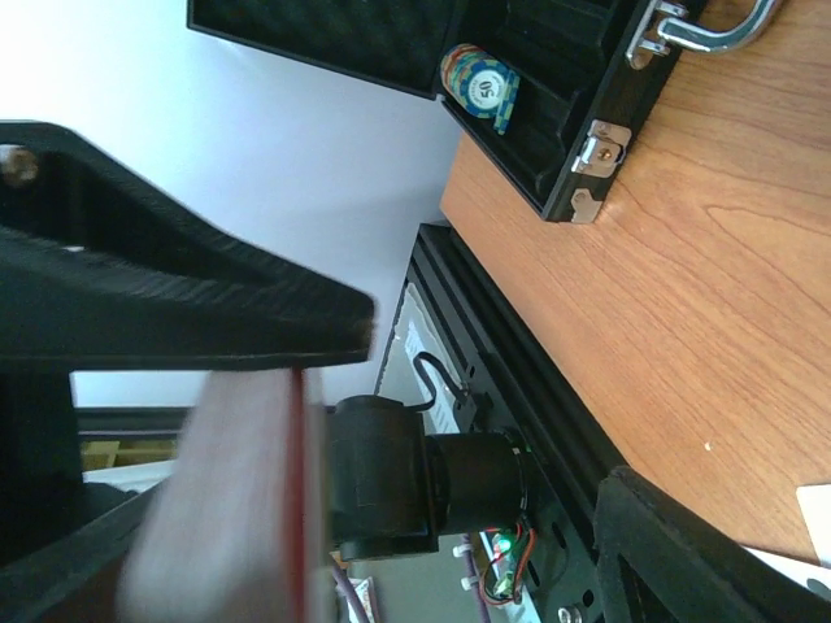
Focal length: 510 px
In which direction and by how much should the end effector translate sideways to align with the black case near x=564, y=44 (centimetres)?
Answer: right: 8.4 centimetres
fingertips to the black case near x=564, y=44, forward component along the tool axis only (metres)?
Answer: approx. 0.278 metres
